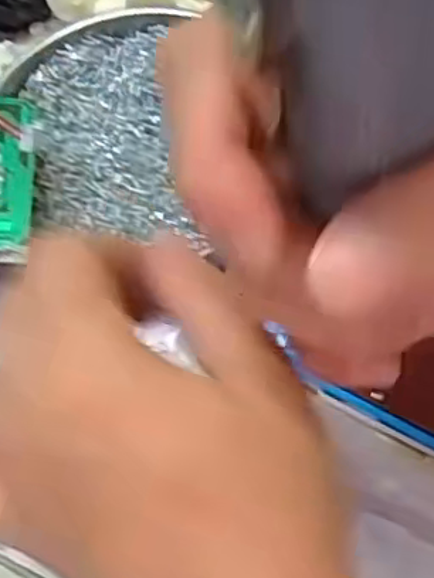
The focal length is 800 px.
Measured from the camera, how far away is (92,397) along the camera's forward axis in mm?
178

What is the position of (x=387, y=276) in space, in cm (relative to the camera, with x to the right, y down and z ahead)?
(3.0, -0.2, 13.8)

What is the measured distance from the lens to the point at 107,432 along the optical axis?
176 mm

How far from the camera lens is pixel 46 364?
18.6 cm

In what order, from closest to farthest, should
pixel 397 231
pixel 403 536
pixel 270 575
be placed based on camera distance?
pixel 397 231, pixel 270 575, pixel 403 536

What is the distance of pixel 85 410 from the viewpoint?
177 millimetres

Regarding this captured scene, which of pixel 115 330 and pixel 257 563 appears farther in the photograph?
pixel 115 330

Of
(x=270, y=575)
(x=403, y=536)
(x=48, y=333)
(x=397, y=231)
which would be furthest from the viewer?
(x=403, y=536)

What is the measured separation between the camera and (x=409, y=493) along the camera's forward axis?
0.873 ft

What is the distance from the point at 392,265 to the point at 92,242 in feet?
0.31

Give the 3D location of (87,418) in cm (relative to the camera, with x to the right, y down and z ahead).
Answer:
(-2.9, 2.9, 17.7)

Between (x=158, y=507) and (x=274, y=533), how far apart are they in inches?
1.04

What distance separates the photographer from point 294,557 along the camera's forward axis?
0.17 m

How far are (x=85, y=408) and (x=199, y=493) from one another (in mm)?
32

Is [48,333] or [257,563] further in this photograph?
[48,333]

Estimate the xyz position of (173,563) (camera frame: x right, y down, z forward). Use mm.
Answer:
(-10, 62, 175)

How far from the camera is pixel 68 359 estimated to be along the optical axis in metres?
0.18

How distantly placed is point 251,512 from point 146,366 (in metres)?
0.04

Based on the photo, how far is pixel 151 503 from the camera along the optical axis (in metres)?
0.18

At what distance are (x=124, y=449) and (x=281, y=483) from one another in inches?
1.41

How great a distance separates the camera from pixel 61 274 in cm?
20.0

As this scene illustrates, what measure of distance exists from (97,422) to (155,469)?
1.7cm

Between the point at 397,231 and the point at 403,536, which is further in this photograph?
the point at 403,536
